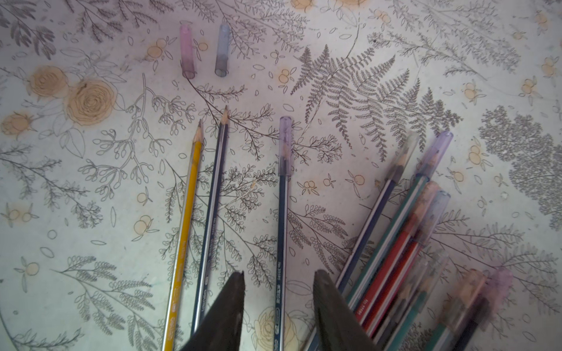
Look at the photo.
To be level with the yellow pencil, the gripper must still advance 0.09 meters.
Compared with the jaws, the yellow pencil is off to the left.
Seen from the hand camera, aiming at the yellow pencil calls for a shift up.
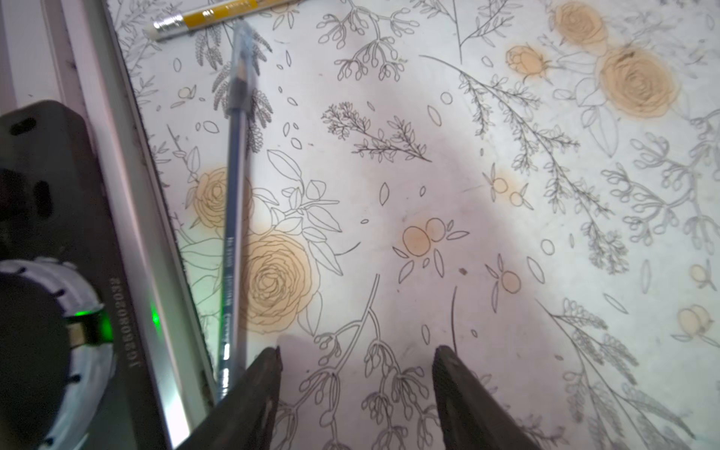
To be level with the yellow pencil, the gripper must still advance 0.10 meters.
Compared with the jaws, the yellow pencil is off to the left.
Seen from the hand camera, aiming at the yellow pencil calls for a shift up.
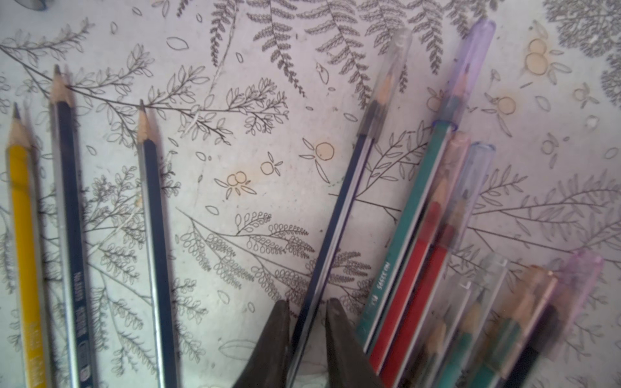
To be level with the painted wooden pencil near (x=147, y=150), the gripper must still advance 0.03 meters.
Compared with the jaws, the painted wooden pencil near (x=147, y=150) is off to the left.
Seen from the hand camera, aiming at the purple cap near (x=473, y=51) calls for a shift up.
